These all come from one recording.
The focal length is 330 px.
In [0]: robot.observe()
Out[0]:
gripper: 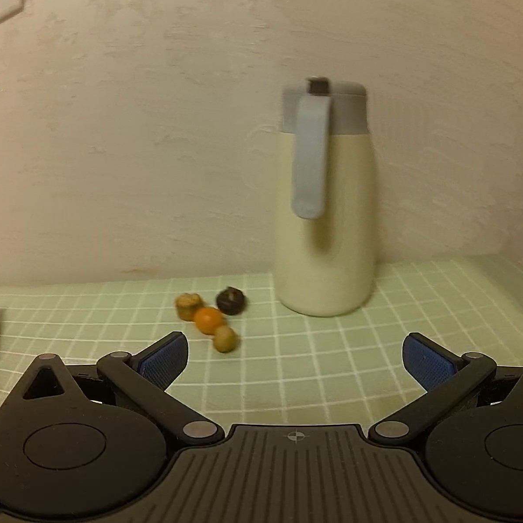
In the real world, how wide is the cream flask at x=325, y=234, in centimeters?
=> 11 cm
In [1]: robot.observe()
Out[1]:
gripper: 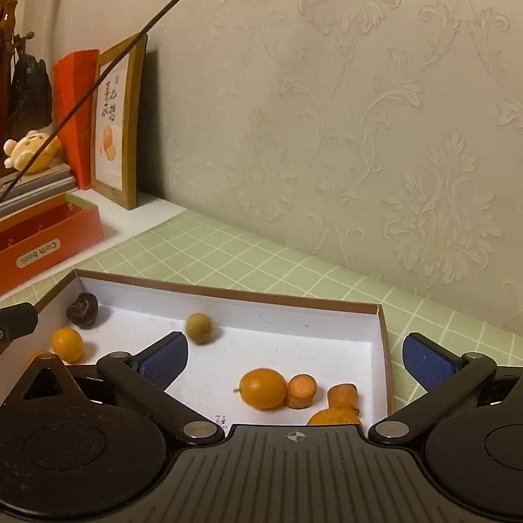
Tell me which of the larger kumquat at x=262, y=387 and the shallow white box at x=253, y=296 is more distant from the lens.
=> the shallow white box
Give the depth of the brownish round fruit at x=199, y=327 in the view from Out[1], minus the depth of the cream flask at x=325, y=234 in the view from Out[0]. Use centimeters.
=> -6 cm
